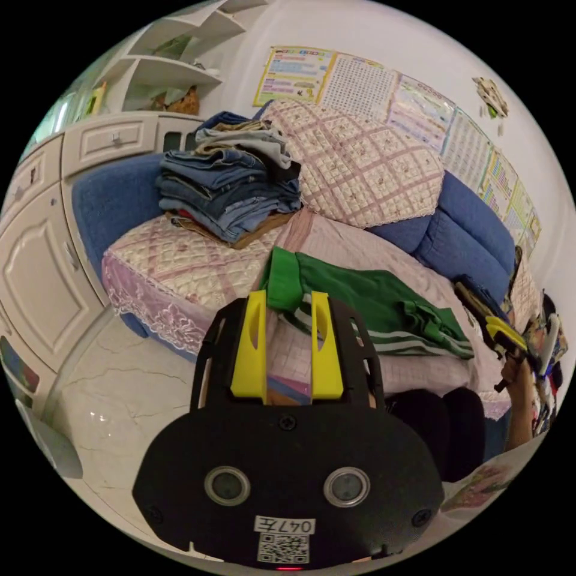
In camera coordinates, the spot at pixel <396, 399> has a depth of 0.319 meters.
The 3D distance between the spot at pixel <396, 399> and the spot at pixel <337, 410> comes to 0.428 meters.
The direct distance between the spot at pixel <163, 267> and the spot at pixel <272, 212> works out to 0.518 meters.
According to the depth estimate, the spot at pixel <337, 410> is 0.050 meters from the camera.
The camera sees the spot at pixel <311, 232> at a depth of 0.721 meters.
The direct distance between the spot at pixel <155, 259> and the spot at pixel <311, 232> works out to 0.614 meters.
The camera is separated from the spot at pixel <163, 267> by 0.392 meters.
